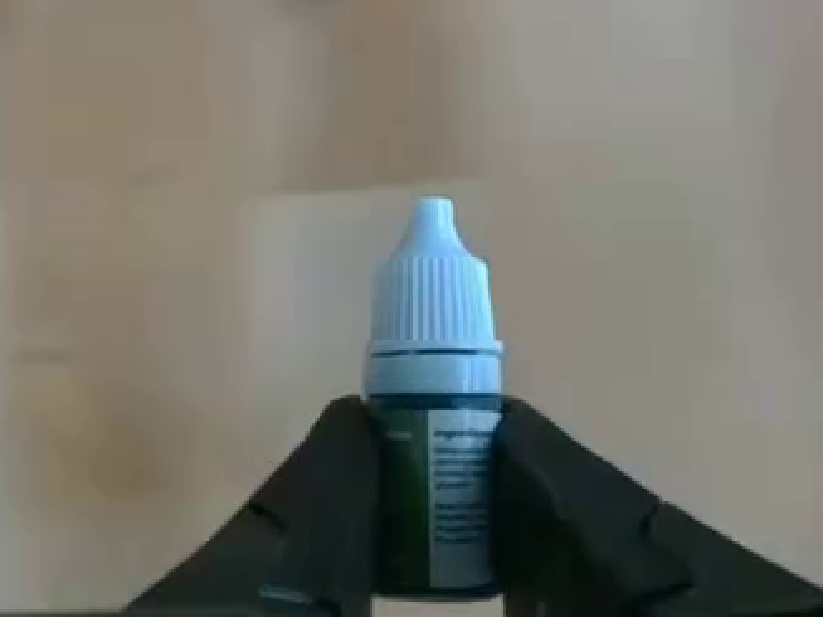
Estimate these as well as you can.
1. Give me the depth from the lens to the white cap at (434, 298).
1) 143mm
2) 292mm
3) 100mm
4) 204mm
3) 100mm
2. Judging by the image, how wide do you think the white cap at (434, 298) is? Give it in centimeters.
1.4cm
